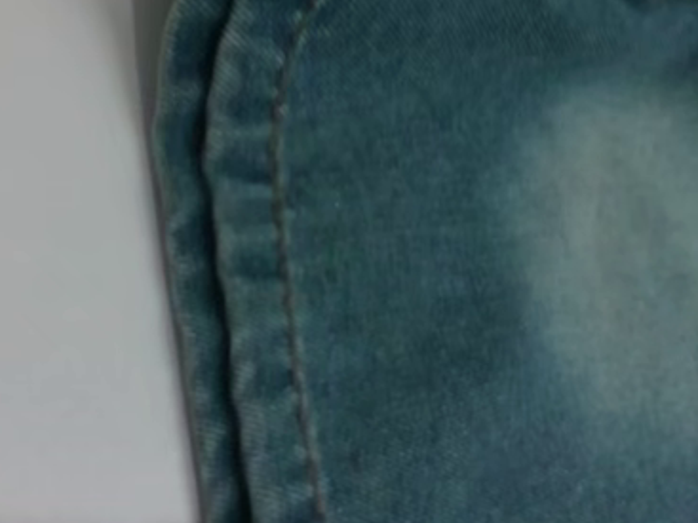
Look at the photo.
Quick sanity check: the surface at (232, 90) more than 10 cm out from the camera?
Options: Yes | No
Yes
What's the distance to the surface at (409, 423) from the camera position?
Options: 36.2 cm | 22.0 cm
22.0 cm
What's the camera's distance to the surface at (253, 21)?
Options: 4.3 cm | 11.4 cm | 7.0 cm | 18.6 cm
18.6 cm
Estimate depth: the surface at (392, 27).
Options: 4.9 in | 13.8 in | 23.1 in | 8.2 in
8.2 in
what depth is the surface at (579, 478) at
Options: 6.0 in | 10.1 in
10.1 in
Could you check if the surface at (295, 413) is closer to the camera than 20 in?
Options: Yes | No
Yes
